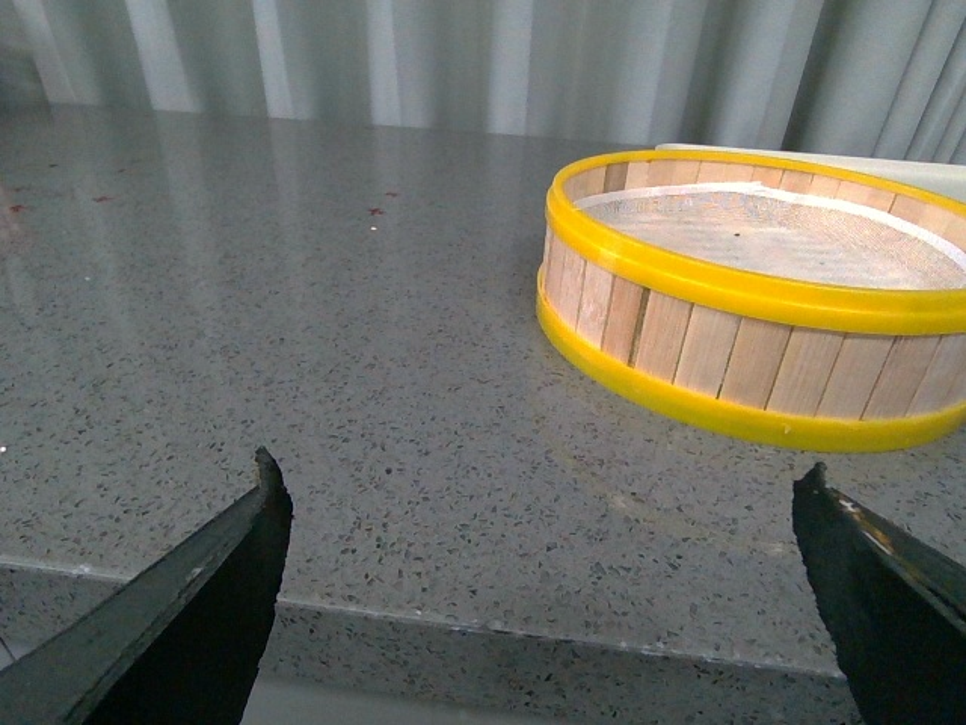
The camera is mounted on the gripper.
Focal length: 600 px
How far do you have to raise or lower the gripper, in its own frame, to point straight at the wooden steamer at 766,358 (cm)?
Shift 3.6 cm down.
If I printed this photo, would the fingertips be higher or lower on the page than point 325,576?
The fingertips are higher in the photo.
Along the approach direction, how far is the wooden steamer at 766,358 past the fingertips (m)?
The wooden steamer at 766,358 is 0.115 m ahead.
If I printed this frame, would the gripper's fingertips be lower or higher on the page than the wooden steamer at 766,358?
The gripper's fingertips are lower in the frame.
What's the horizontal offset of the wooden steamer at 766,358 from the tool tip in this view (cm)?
9.5 cm right.
